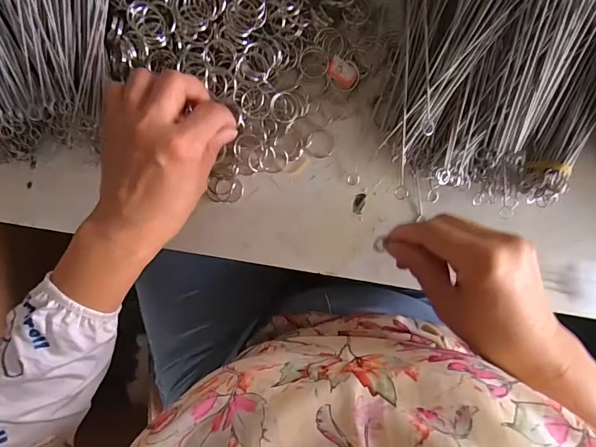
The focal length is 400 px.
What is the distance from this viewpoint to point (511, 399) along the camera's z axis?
207 mm

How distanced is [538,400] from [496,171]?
174 mm

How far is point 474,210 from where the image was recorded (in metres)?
0.331

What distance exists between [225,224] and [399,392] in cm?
20.5

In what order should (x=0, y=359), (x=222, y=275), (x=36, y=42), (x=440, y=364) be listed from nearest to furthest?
(x=440, y=364) < (x=0, y=359) < (x=36, y=42) < (x=222, y=275)

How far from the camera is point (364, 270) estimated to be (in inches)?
13.70

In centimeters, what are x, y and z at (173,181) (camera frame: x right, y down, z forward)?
(-8.2, -2.8, 26.1)

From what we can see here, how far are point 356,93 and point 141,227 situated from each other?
20.2 cm

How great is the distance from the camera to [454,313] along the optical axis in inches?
9.87

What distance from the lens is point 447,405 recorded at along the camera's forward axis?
0.200 metres

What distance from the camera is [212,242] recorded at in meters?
0.355

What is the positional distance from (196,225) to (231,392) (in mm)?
172

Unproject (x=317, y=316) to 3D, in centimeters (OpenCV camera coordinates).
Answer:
(1.9, 8.9, 38.0)

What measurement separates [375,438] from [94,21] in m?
0.333

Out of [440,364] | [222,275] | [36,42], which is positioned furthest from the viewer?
[222,275]

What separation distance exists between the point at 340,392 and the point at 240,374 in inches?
2.47

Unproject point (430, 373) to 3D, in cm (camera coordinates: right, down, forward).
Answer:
(7.2, 8.2, 21.6)

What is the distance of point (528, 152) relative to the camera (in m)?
0.315

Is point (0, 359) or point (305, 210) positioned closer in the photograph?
point (0, 359)

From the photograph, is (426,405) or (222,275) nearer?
(426,405)

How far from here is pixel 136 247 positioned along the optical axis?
270 mm

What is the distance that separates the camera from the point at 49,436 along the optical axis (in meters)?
0.267

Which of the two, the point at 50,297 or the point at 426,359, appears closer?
the point at 426,359
